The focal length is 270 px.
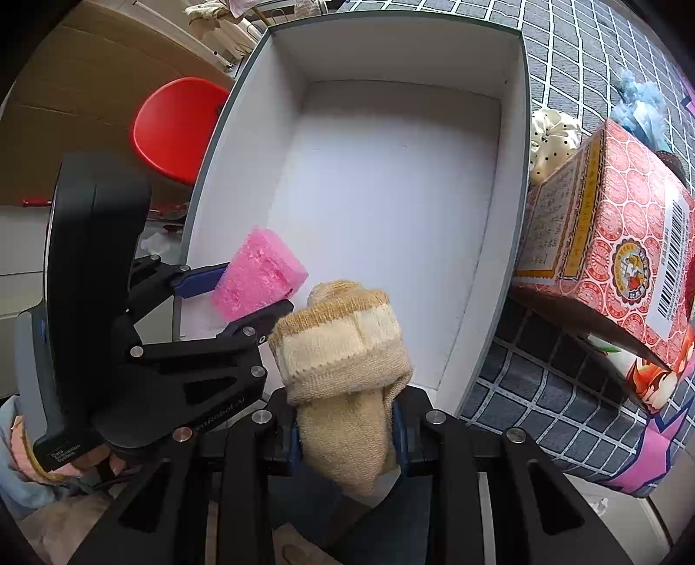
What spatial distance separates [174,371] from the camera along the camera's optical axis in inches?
4.07

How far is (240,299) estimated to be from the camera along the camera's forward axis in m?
0.171

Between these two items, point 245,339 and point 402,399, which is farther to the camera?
point 245,339

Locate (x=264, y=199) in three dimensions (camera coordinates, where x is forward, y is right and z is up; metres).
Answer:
(0.232, -0.081, 0.092)

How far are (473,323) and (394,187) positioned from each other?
0.127 meters

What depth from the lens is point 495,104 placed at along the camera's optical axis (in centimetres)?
17.3

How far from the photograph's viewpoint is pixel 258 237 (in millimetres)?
163

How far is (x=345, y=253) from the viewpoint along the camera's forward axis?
227 mm

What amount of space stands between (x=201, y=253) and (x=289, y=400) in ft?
0.502

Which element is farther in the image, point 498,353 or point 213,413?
point 498,353

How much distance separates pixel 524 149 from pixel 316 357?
0.140 meters

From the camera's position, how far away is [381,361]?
0.268ft

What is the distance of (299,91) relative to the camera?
0.218m

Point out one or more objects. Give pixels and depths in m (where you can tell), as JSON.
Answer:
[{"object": "rolled beige sock", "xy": [343, 352], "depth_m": 0.078}, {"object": "red patterned carton", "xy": [608, 235]}, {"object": "grey checked cloth", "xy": [543, 391], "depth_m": 0.179}, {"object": "white box", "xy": [391, 196], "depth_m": 0.212}]

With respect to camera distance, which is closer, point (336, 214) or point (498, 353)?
point (498, 353)

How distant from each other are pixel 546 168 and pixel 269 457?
23.2cm

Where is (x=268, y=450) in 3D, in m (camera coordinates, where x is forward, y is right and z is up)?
(0.068, -0.024, -0.046)

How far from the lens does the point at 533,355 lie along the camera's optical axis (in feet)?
0.619
